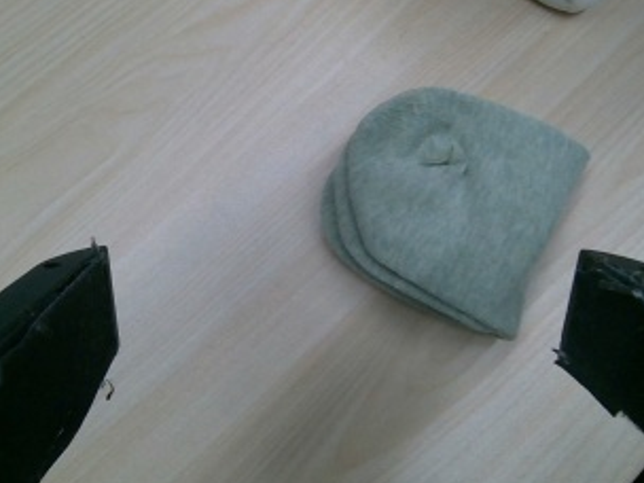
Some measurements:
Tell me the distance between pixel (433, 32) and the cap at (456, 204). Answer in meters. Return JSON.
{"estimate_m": 0.097}
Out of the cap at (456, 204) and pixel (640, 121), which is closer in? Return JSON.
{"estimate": "cap at (456, 204)"}
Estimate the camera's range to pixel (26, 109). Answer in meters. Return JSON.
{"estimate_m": 0.212}
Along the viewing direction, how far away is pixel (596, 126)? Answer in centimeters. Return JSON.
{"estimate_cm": 20.0}
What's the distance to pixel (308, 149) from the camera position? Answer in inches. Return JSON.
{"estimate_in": 7.9}
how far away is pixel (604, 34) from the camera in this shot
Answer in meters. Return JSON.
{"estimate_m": 0.213}
